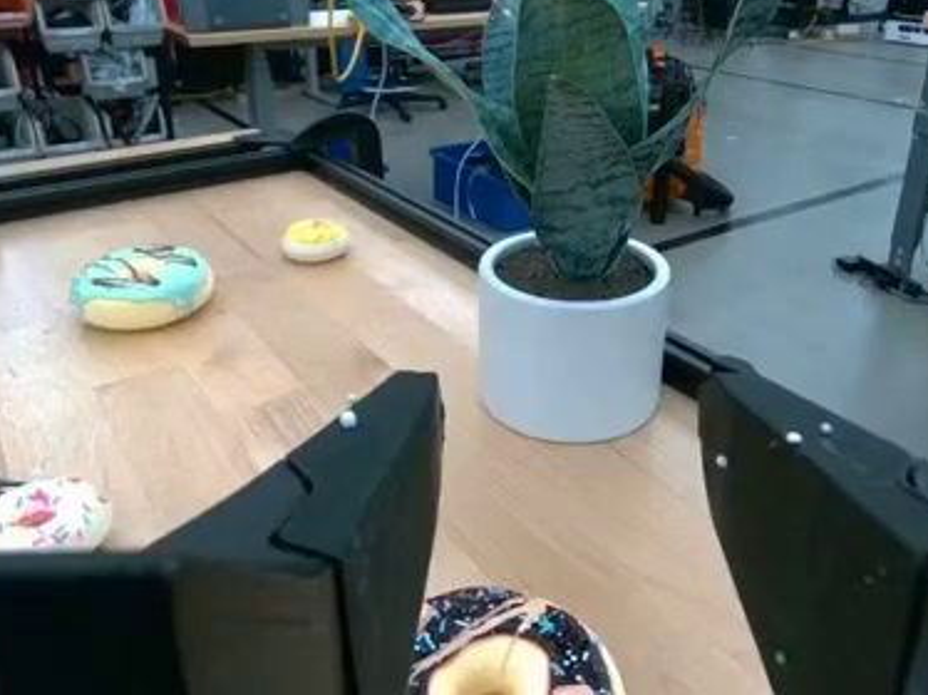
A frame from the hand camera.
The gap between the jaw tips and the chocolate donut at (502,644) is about 17 centimeters.
